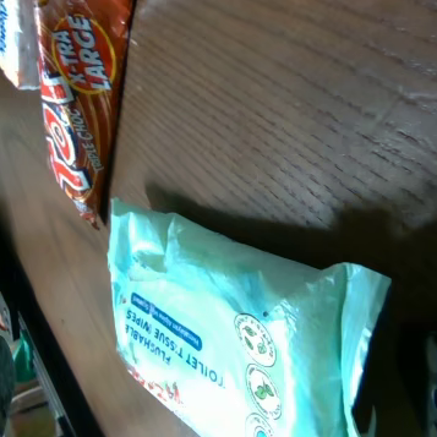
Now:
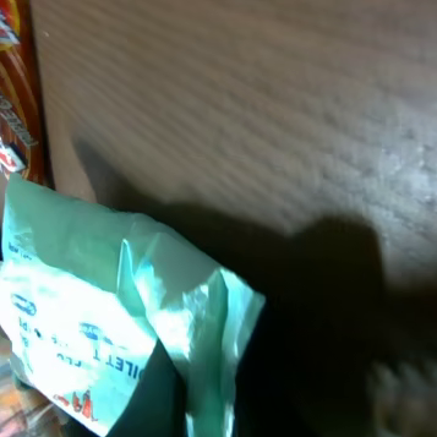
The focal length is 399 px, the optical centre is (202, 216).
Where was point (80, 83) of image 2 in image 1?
[170, 136]
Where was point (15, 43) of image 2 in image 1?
[107, 89]
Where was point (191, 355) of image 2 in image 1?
moved
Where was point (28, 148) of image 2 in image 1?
[96, 172]
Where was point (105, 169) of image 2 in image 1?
[180, 206]
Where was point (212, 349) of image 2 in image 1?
moved
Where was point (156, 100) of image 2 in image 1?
[252, 172]
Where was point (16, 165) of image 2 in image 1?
[82, 186]
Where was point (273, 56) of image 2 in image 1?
[367, 176]
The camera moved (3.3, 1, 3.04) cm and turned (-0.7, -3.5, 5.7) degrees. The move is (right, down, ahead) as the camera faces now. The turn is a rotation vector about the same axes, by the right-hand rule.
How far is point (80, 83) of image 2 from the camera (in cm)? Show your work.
Same point in image 1: (170, 136)
Lens distortion: small
Without the rotation = (170, 136) rotated by (0.7, 3.5, -5.7) degrees = (186, 134)
Shift in x = 186 - 80 = 106 px
Pixels from centre = 186 - 202 = -16 px
Depth = (focal length * move right - pixels from centre * move ahead) / shift = (399 * 3.3 - (-16) * 3.04) / 106 = (1316.7 - (-48.64)) / 106 = 1365.34 / 106 = 12.9 cm
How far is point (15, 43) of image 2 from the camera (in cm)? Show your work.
Same point in image 1: (107, 89)
Lens distortion: small
Without the rotation = (107, 89) rotated by (0.7, 3.5, -5.7) degrees = (120, 94)
Shift in x = 120 - 15 = 105 px
Pixels from centre = 120 - 202 = -82 px
Depth = (focal length * move right - pixels from centre * move ahead) / shift = (399 * 3.3 - (-82) * 3.04) / 105 = (1316.7 - (-249.28)) / 105 = 1565.98 / 105 = 14.9 cm
